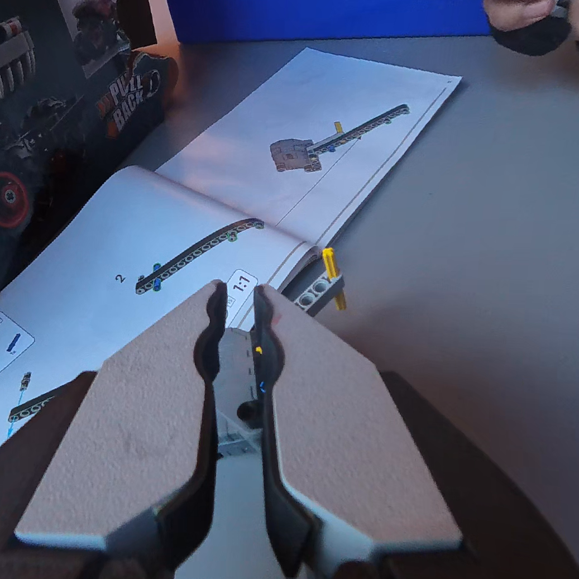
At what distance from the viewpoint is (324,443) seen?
3.07 inches

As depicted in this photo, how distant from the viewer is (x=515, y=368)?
0.205 metres

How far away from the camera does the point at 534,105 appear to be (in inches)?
13.06

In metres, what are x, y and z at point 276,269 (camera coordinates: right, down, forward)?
(-0.008, -0.008, 0.220)

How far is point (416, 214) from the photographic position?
267mm

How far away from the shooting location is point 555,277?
237mm

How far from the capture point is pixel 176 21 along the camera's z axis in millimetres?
397

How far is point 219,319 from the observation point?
12.5 cm

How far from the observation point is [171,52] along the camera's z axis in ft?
1.324

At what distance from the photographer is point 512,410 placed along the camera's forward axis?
0.192 m
